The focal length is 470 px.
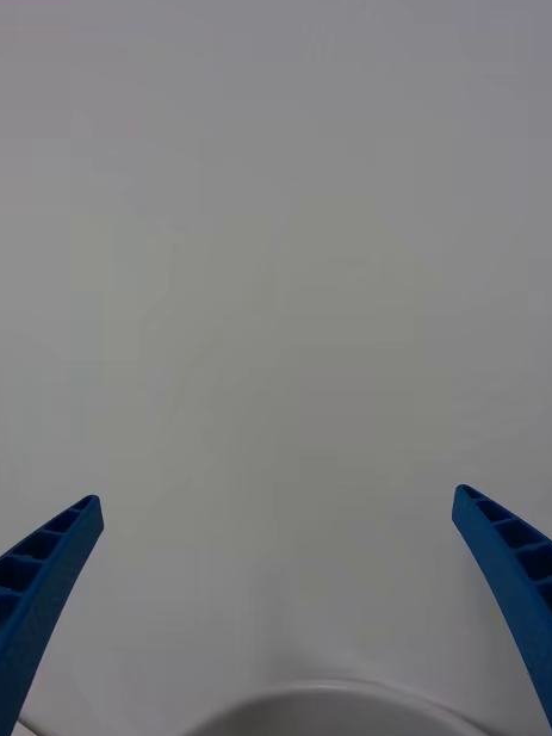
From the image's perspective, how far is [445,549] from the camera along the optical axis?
0.616ft

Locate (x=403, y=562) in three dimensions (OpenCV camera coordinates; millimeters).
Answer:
(54, 82, 195)

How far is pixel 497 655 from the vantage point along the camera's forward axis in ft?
0.598

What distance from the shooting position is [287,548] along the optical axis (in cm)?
21.7

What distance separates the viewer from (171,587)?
25.2cm

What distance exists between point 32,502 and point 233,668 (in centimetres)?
15.9

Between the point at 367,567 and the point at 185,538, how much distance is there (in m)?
0.095

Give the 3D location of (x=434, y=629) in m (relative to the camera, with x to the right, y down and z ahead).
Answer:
(0.066, 0.108, 0.191)

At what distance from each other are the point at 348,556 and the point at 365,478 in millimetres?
36

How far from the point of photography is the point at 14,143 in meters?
0.286

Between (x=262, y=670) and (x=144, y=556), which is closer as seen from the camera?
(x=262, y=670)

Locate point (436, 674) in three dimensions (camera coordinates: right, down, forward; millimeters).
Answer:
(67, 127, 191)

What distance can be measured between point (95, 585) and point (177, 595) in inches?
2.48

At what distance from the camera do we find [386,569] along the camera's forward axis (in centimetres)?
19.8

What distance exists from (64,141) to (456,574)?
296mm

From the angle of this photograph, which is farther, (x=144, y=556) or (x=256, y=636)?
(x=144, y=556)

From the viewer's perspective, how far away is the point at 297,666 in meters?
0.221

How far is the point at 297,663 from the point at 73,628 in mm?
157

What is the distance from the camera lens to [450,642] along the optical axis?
0.620 ft

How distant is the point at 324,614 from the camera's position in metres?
0.210
